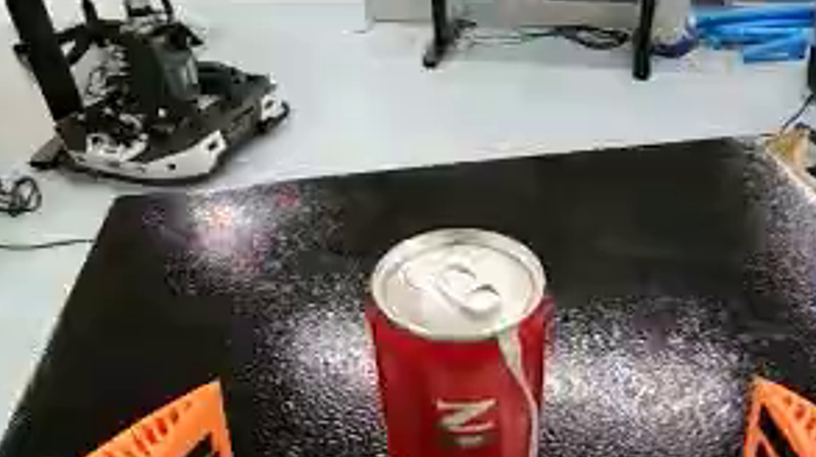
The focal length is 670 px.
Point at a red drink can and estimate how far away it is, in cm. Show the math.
Location: (449, 424)
Edges: (377, 384), (544, 384)
Size in pixels = 544 - 377 = 167 px
Physical size ~ 5.3 cm
Depth = focal length * physical size / size in pixels = 670 * 5.3 / 167 = 21.3 cm
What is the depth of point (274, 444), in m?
0.28
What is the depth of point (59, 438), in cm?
28.0
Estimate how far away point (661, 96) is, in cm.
252.2
